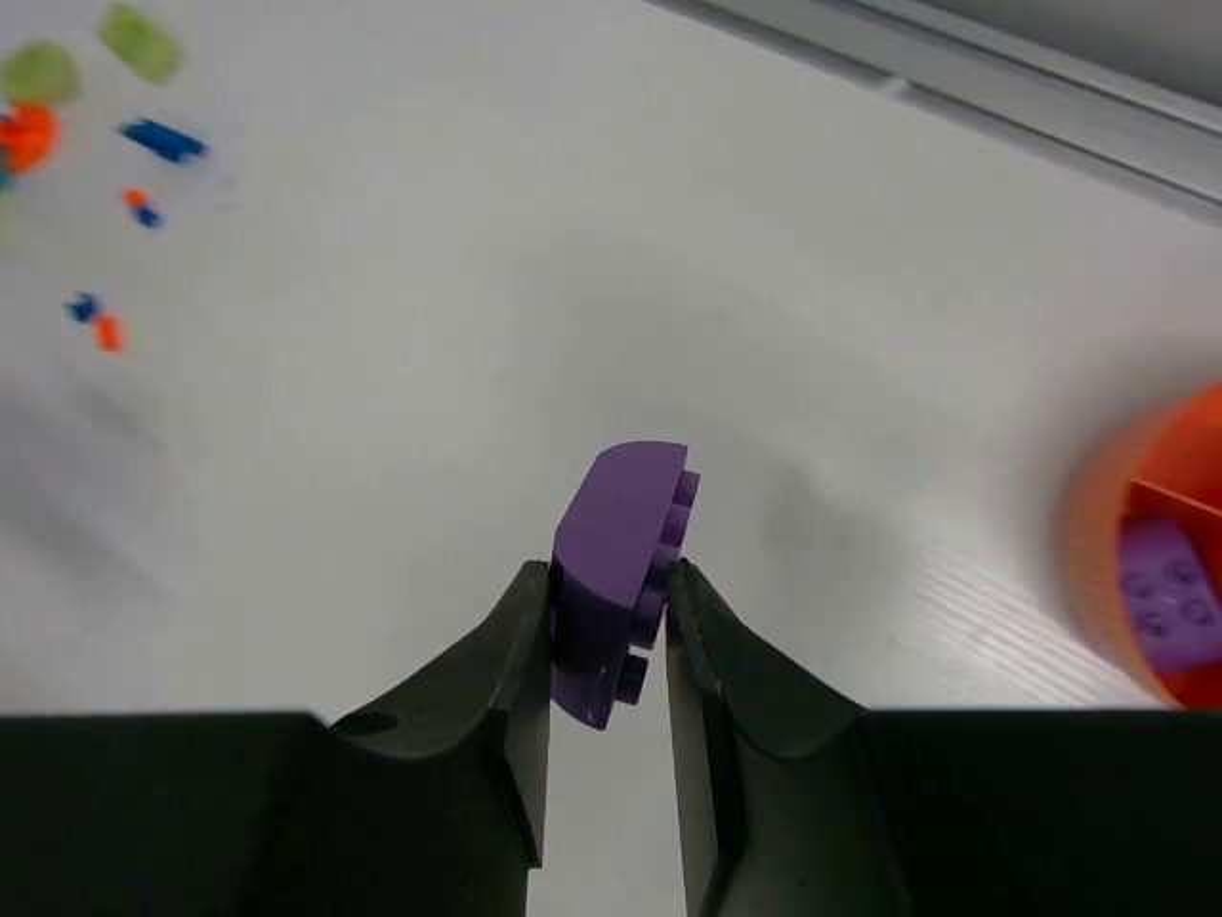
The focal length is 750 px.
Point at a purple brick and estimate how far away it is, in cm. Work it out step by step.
Pixel: (623, 526)
Endpoints: (569, 715), (646, 441)
Size in pixels = √((646 - 569)² + (715 - 441)²) = 285 px
Actual size ≈ 5.8 cm
Distance from the camera = focal length × actual size / size in pixels = 750 × 5.8 / 285 = 15.3 cm
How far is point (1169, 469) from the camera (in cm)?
32.2
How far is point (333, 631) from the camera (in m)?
0.473
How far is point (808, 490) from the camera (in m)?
0.394
